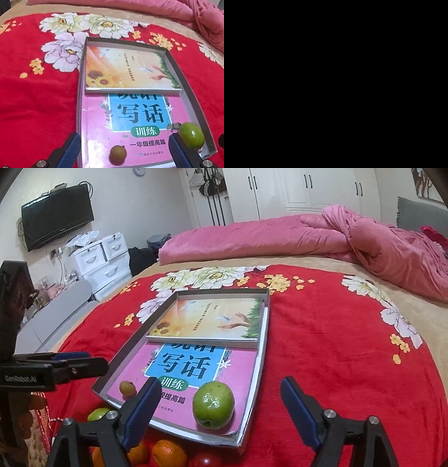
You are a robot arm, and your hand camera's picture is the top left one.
**Question:** open gripper how much for the small brown fruit at column 117, row 154?
**Answer:** ~0.023m

**Question:** Which is closest to the camera between the pink workbook at column 94, row 124 and the sunflower-cover book at column 129, row 70?
**Answer:** the pink workbook

**Question:** Which is closer to where the photo was taken from, the small brown fruit at column 117, row 154 or the shallow grey tray at column 194, row 101?
**Answer:** the small brown fruit

